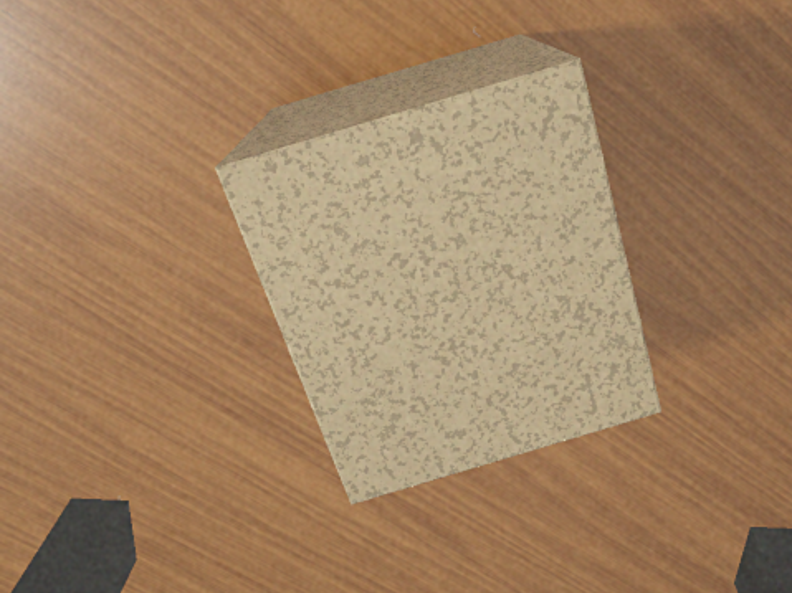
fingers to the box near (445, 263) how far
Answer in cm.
I estimate 11.0 cm.

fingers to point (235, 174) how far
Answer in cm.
I estimate 12.1 cm.

